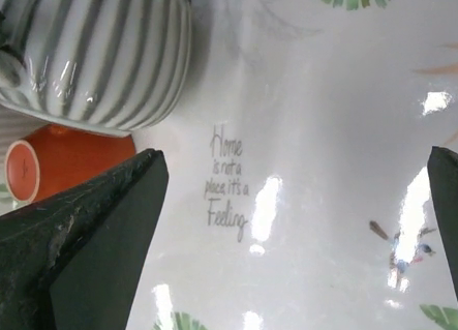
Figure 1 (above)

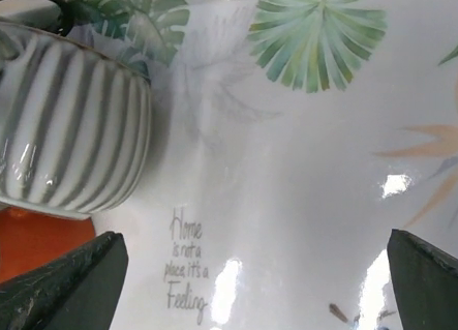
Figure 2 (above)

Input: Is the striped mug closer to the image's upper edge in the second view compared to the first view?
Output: no
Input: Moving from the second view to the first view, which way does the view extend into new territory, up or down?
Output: down
